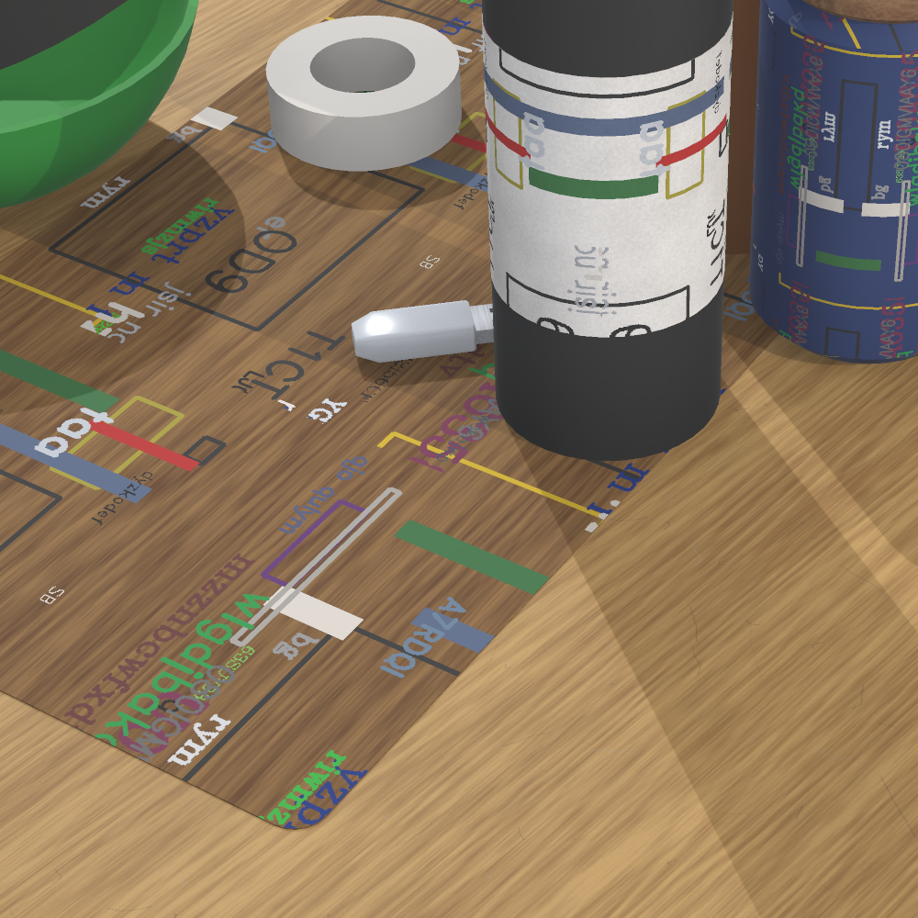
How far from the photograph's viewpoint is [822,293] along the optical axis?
707 millimetres

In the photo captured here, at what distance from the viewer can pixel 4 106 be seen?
83.4 cm

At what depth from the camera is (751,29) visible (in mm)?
719

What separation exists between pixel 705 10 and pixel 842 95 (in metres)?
0.060

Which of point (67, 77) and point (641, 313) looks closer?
point (641, 313)

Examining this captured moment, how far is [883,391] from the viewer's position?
2.346ft

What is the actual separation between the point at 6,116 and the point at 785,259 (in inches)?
10.25

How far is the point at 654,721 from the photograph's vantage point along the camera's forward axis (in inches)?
24.55

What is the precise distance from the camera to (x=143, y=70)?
76.1cm

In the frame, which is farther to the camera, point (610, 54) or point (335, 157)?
point (335, 157)

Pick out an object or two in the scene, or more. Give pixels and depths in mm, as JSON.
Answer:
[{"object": "plug", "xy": [422, 330], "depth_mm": 728}]

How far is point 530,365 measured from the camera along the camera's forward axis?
0.687 meters

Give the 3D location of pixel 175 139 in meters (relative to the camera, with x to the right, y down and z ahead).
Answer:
(-0.086, -0.098, 0.823)

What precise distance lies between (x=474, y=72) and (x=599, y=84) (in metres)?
0.226

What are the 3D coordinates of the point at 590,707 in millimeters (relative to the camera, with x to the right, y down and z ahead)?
(31, 58, 628)

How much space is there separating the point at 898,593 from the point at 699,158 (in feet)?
0.380

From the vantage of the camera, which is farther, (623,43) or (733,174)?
(733,174)

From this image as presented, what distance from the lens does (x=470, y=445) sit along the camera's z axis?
70.3 centimetres
